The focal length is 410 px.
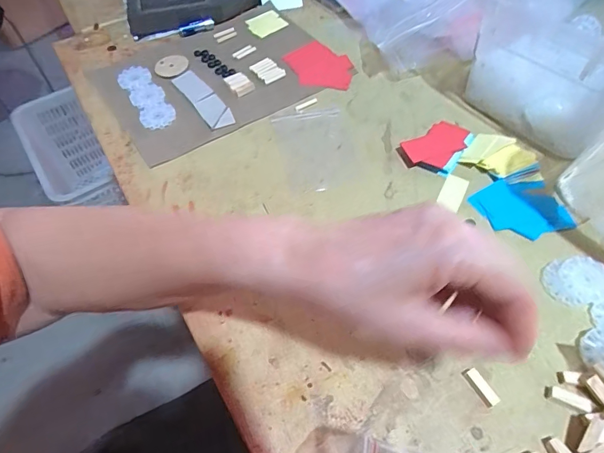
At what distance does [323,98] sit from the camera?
0.49 m

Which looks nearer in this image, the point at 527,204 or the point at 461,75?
the point at 527,204

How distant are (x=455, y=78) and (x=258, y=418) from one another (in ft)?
1.43

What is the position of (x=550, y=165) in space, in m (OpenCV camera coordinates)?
(0.256, -0.062, 0.424)

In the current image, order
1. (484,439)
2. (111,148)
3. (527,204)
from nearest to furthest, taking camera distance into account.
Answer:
(484,439)
(527,204)
(111,148)

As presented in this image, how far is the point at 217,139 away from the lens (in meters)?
0.45

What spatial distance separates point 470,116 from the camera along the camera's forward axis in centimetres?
47.0

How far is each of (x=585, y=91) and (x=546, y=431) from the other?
0.31 meters

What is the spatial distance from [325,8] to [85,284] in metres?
0.52

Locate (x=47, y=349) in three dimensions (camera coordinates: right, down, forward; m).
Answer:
(-0.679, 0.327, 1.101)

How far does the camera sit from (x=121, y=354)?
41.03 inches

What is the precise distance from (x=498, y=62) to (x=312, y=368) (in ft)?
1.18

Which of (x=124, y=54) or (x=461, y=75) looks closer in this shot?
(x=461, y=75)

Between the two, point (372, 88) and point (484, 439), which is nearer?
point (484, 439)

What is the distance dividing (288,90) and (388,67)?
130 millimetres

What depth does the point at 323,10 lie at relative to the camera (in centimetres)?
60.7

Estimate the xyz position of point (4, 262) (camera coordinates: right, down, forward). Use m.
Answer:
(-0.190, 0.023, 0.263)

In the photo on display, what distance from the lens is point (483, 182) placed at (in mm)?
410

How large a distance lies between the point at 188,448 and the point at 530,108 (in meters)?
0.51

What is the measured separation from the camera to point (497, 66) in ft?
1.40

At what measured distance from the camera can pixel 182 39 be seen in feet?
1.86

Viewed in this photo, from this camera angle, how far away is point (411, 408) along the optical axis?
11.42 inches

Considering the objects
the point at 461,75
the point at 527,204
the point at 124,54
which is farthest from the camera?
the point at 124,54
